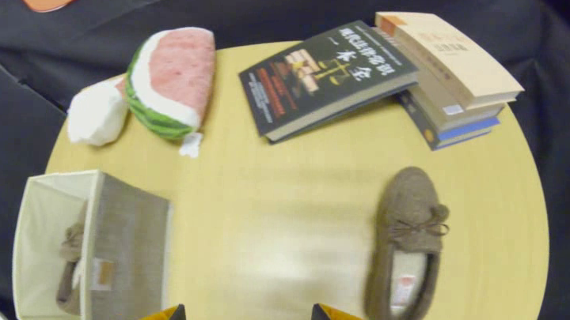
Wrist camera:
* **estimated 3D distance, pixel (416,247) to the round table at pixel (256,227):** 0.22 metres
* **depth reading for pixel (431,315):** 0.25 metres
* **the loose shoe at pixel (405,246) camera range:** 0.25 metres
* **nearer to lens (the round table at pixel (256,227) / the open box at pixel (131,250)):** the open box
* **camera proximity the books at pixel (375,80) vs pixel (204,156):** the books at pixel (375,80)
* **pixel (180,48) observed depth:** 0.41 metres
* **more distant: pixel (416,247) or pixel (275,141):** pixel (275,141)
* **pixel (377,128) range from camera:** 0.41 metres
